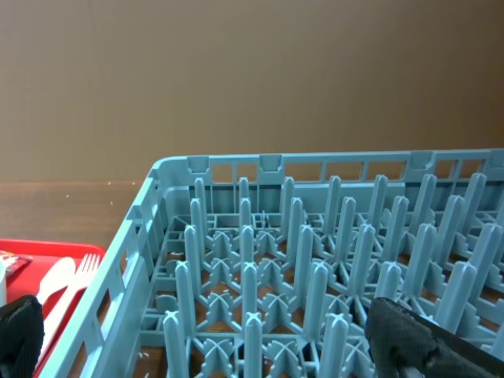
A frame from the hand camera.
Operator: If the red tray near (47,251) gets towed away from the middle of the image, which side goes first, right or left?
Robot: left
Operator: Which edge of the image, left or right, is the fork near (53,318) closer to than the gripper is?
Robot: left
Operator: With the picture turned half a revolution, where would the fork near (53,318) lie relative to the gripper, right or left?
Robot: right
